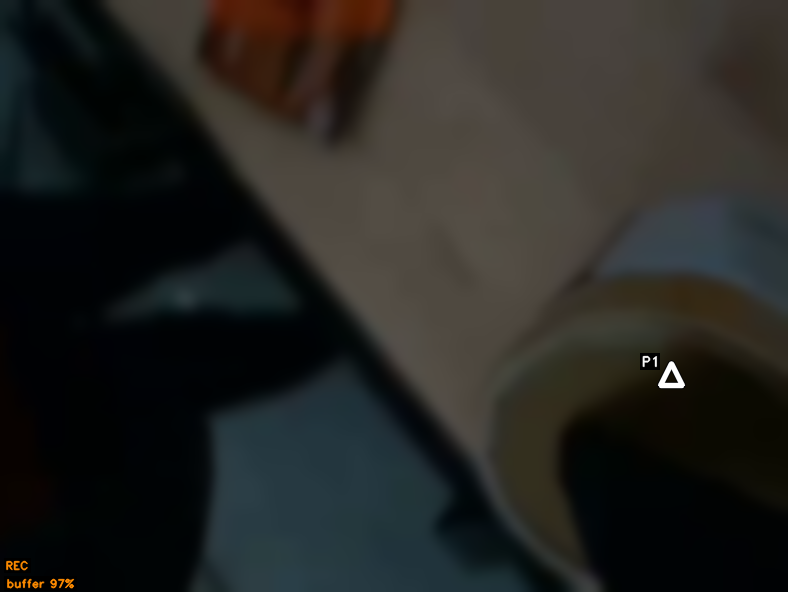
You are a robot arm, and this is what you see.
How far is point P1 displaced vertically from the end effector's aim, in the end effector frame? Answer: Up by 0.02 m.
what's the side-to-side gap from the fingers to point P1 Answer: Right by 0.04 m.
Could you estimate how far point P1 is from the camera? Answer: 0.09 m.
